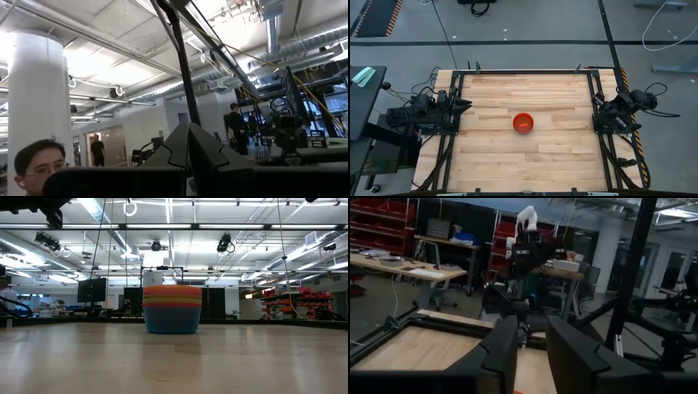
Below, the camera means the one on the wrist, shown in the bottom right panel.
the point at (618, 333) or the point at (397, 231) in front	The point at (618, 333).
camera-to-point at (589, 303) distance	414 cm.
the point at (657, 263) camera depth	497 cm.
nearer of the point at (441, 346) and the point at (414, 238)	The point at (441, 346).
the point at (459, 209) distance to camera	399 cm.
